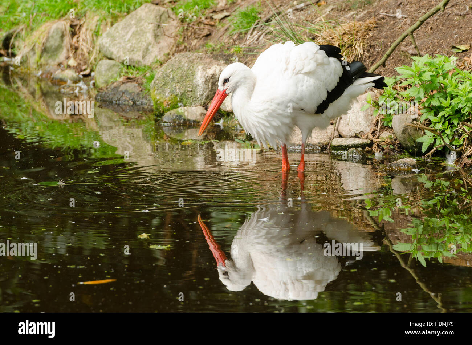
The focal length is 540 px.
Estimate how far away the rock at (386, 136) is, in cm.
714.8
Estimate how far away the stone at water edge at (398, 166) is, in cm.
621.9
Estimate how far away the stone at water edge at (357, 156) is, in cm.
693.4
